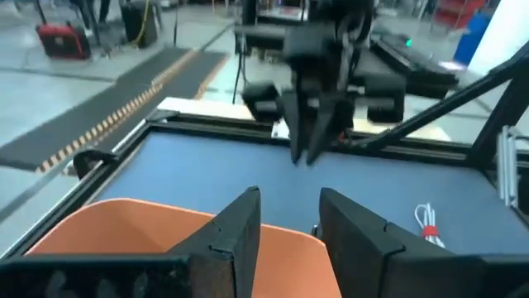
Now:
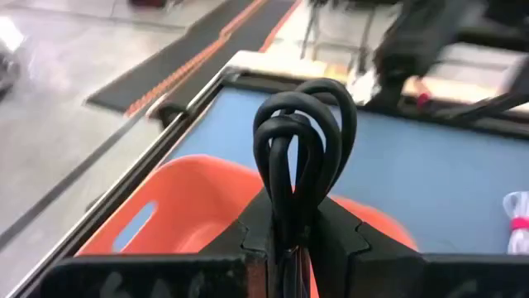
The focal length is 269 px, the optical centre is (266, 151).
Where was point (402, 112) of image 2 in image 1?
[324, 146]
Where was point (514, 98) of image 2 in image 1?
[406, 127]
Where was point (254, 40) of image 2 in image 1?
[186, 90]
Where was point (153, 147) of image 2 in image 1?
[67, 199]
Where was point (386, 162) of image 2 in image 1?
[314, 191]
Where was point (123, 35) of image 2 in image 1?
[38, 86]
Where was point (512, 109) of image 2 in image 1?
[408, 137]
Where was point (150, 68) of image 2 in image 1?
[71, 120]
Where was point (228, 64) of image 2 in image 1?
[156, 109]
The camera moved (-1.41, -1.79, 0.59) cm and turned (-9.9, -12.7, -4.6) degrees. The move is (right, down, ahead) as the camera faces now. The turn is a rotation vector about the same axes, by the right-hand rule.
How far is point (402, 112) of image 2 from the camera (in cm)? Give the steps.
Same point in image 1: (324, 146)
Lens distortion: small
Corrected for the turn = (324, 146) rotated by (9.9, 12.7, 4.6) degrees = (395, 104)
Parallax in y = 104 − 112 = -8 px, too small to triangulate
Depth ≈ 53.3 cm
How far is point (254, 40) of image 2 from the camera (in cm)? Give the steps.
Same point in image 1: (186, 90)
Lens distortion: small
Corrected for the turn = (186, 90) rotated by (9.9, 12.7, 4.6) degrees = (252, 38)
Parallax in x = 252 − 254 = -2 px, too small to triangulate
Depth ≈ 259.5 cm
